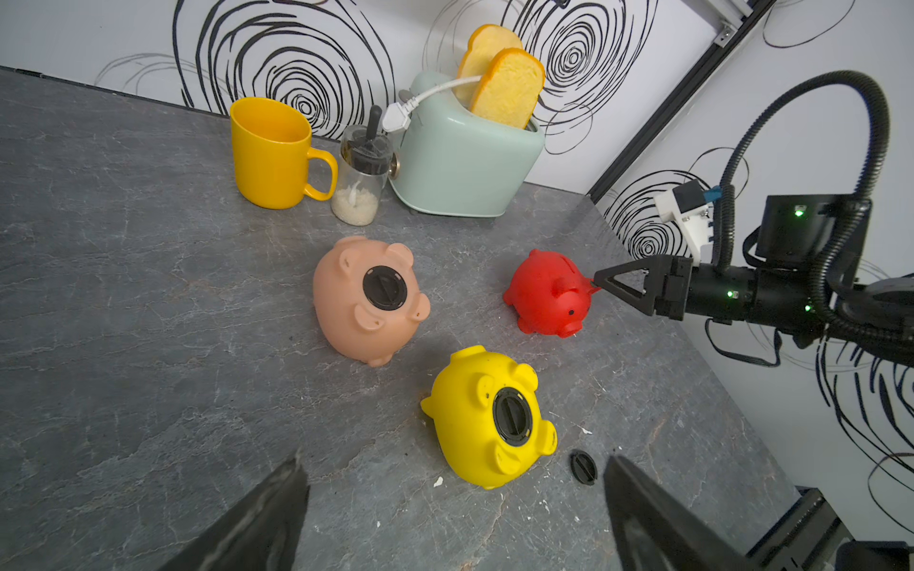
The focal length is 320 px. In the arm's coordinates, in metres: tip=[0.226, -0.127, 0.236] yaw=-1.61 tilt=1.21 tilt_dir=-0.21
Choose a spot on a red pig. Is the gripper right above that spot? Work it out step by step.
Red pig: pixel (550, 290)
Where the gripper would land: (333, 537)
Offset right in the image ≈ 0.212 m
Offset up in the image ≈ 0.254 m
Image right, in the arm's axes = (cos(yaw), sin(yaw)) = (cos(-1.61), sin(-1.61)) = (-0.039, -0.999)
Image up, in the arm's axes = (-sin(yaw), cos(yaw)) = (0.999, -0.039)
Move = offset right × image right + offset up × image up = 0.212 × (-0.039, -0.999) + 0.254 × (0.999, -0.039) = (0.245, -0.222) m
New position = tip + move = (0.226, -0.127) + (0.245, -0.222) = (0.471, -0.349) m
Distance to move = √(0.245² + (-0.222)²) = 0.331 m
Lined up (within 0.02 m)? 0.331 ≥ 0.02, so no
